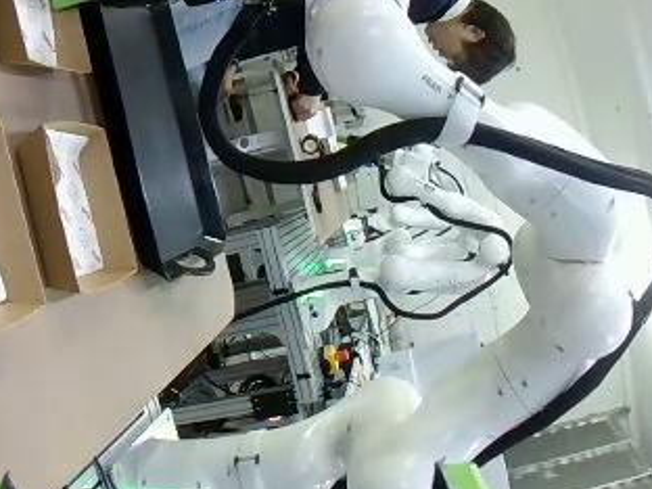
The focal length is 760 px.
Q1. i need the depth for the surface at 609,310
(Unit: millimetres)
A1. Its depth is about 691 millimetres.

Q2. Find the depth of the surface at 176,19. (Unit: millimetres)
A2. Close to 1122 millimetres.

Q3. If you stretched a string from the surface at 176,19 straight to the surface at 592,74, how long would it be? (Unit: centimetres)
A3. Best guess: 399.0 centimetres.

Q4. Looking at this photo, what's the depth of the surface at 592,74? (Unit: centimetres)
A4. Around 453.8 centimetres.

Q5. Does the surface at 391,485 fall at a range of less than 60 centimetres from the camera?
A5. Nope.

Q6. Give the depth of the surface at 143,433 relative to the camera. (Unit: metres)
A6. That's 1.044 metres.

